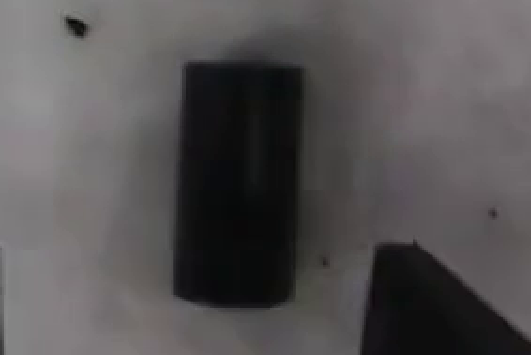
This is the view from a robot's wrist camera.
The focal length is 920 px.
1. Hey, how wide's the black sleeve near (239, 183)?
Probably around 1.8 cm.
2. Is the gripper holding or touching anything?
No, the gripper doesn't appear to be holding or touching anything.
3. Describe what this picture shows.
A dark, roughly cylindrical object lies on a pale grey surface with a few small dark specks, and part of a dark gripper finger shows at the lower right.
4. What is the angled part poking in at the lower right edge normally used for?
Gripping objects
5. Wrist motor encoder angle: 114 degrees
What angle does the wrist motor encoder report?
114 degrees
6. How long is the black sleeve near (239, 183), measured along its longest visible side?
Maybe 3.5 cm.
